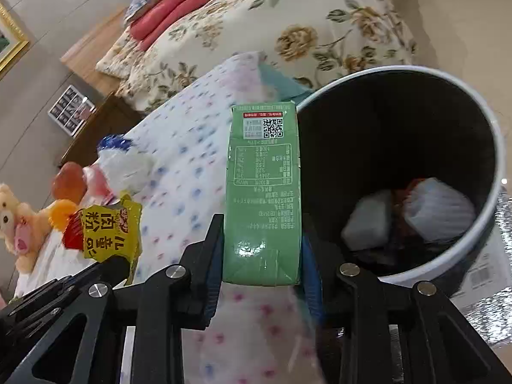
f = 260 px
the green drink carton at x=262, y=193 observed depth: 10.9 centimeters.
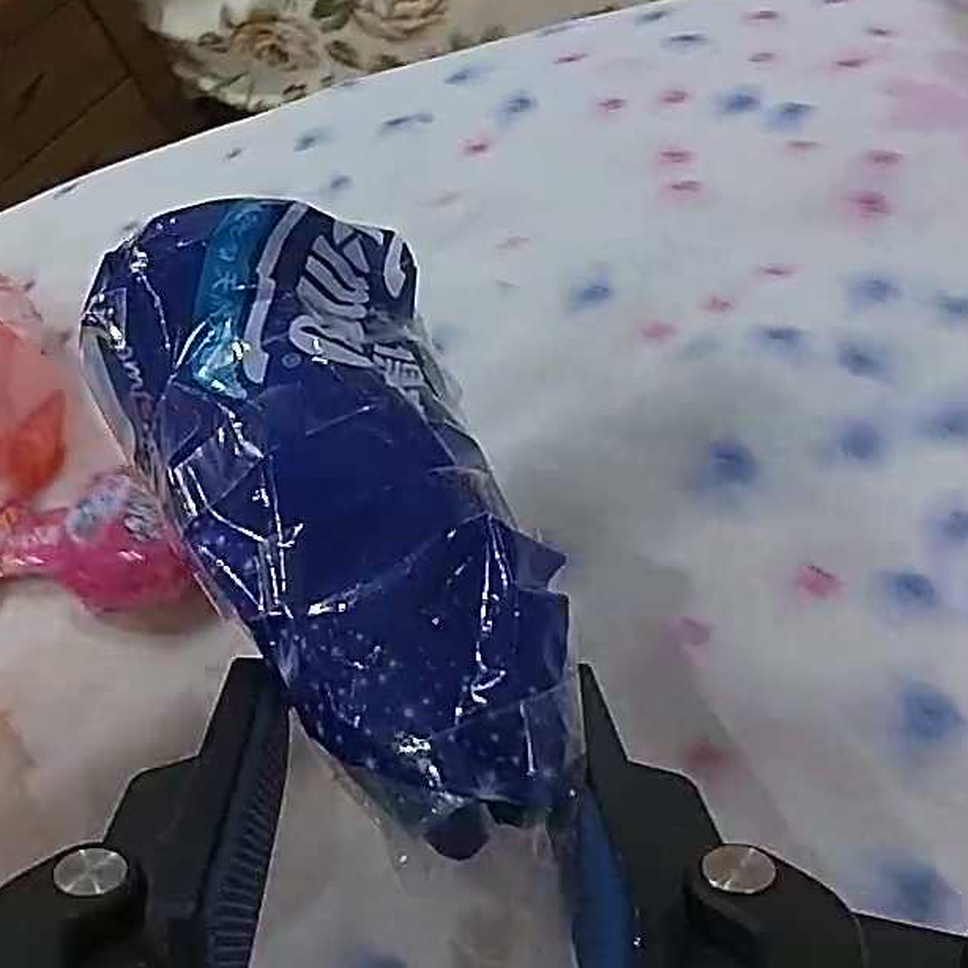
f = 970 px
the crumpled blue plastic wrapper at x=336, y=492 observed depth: 11.0 centimeters.
